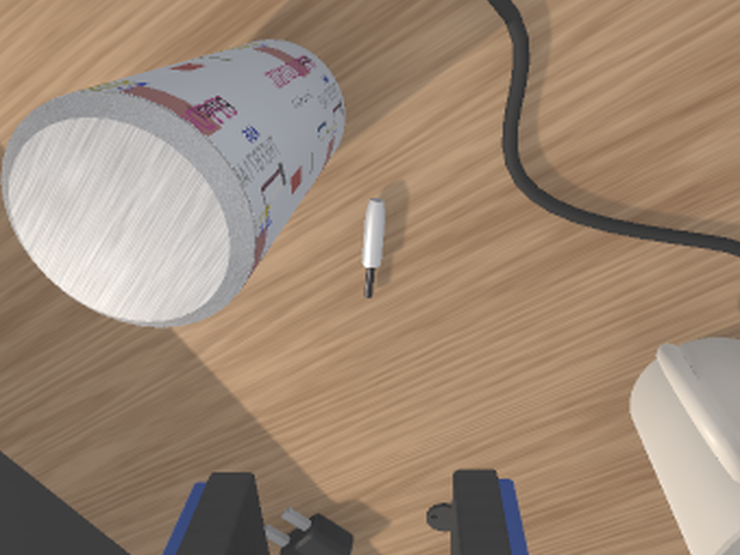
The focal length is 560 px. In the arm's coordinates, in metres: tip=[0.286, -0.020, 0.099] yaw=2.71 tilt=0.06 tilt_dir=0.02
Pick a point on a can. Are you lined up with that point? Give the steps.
Can: at (170, 179)
Going straight down, the gripper lands at: (411, 192)
Error right in the image ≈ -0.041 m
Error up in the image ≈ 0.045 m
Image right, in the arm's axes = (cos(yaw), sin(yaw)) = (cos(2.71), sin(2.71)) = (-0.908, 0.418)
Image up, in the arm's axes = (-sin(yaw), cos(yaw)) = (-0.418, -0.908)
Move = error right × image right + error up × image up = -0.041 × (-0.908, 0.418) + 0.045 × (-0.418, -0.908) = (0.018, -0.058) m
Target = tip + move = (0.286, -0.020) + (0.018, -0.058) = (0.304, -0.078) m
Distance to move = √(0.018² + (-0.058)²) = 0.061 m
Lined up (within 0.02 m)? 0.061 ≥ 0.02, so no
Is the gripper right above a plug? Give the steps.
Plug: at (373, 240)
Going straight down, the gripper lands at: (411, 192)
Error right in the image ≈ -0.017 m
Error up in the image ≈ -0.020 m
Image right, in the arm's axes = (cos(yaw), sin(yaw)) = (cos(2.71), sin(2.71)) = (-0.908, 0.418)
Image up, in the arm's axes = (-sin(yaw), cos(yaw)) = (-0.418, -0.908)
Move = error right × image right + error up × image up = -0.017 × (-0.908, 0.418) + (-0.020) × (-0.418, -0.908) = (0.024, 0.011) m
Target = tip + move = (0.286, -0.020) + (0.024, 0.011) = (0.310, -0.009) m
Distance to move = √(0.024² + 0.011²) = 0.026 m
Lined up (within 0.02 m)? 0.026 ≥ 0.02, so no
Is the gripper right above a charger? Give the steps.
Charger: at (312, 543)
Going straight down, the gripper lands at: (411, 192)
Error right in the image ≈ -0.061 m
Error up in the image ≈ -0.215 m
Image right, in the arm's axes = (cos(yaw), sin(yaw)) = (cos(2.71), sin(2.71)) = (-0.908, 0.418)
Image up, in the arm's axes = (-sin(yaw), cos(yaw)) = (-0.418, -0.908)
Move = error right × image right + error up × image up = -0.061 × (-0.908, 0.418) + (-0.215) × (-0.418, -0.908) = (0.145, 0.170) m
Target = tip + move = (0.286, -0.020) + (0.145, 0.170) = (0.431, 0.150) m
Distance to move = √(0.145² + 0.170²) = 0.223 m
Lined up (within 0.02 m)? 0.223 ≥ 0.02, so no
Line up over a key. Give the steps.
Key: at (440, 516)
Going straight down, the gripper lands at: (411, 192)
Error right in the image ≈ 0.017 m
Error up in the image ≈ -0.207 m
Image right, in the arm's axes = (cos(yaw), sin(yaw)) = (cos(2.71), sin(2.71)) = (-0.908, 0.418)
Image up, in the arm's axes = (-sin(yaw), cos(yaw)) = (-0.418, -0.908)
Move = error right × image right + error up × image up = 0.017 × (-0.908, 0.418) + (-0.207) × (-0.418, -0.908) = (0.071, 0.195) m
Target = tip + move = (0.286, -0.020) + (0.071, 0.195) = (0.357, 0.175) m
Distance to move = √(0.071² + 0.195²) = 0.208 m
Lined up before the move (within 0.02 m)? 0.208 ≥ 0.02, so no
